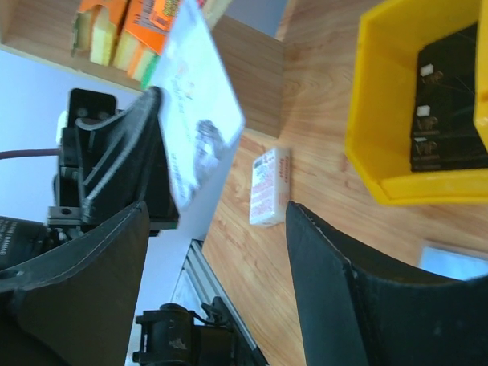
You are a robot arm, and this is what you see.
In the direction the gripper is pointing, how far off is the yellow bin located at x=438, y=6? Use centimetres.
21.2
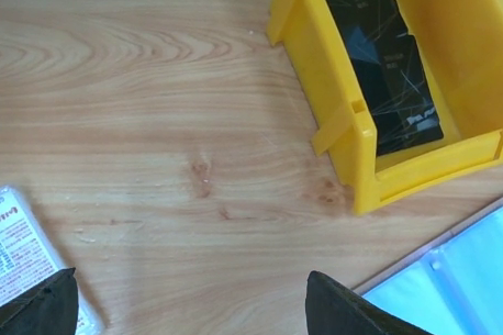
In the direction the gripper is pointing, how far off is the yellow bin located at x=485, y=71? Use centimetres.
18.7
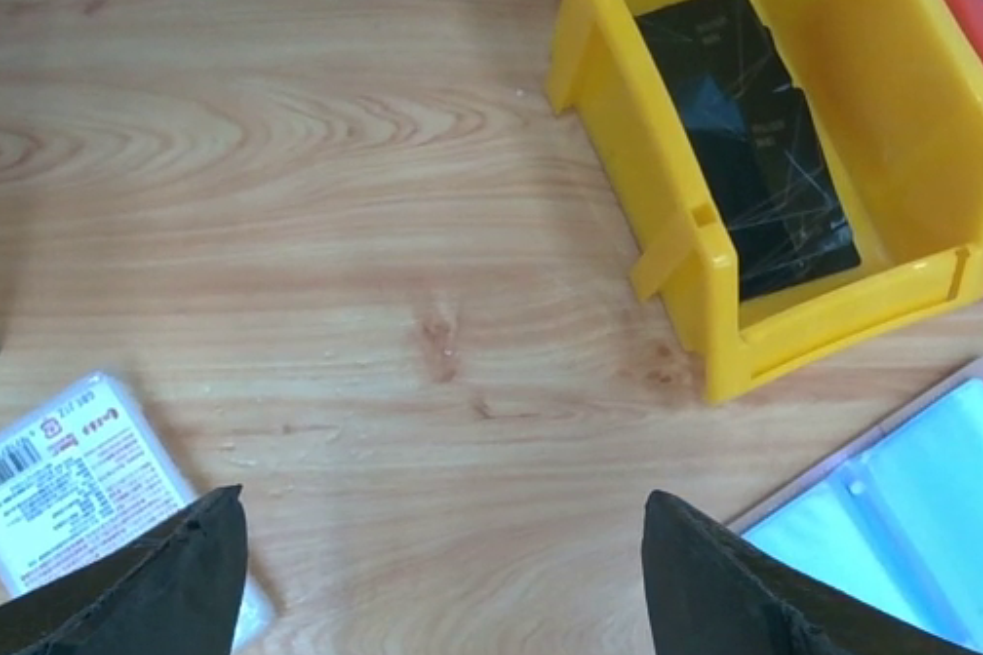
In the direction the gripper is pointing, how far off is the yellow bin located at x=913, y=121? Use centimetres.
19.9
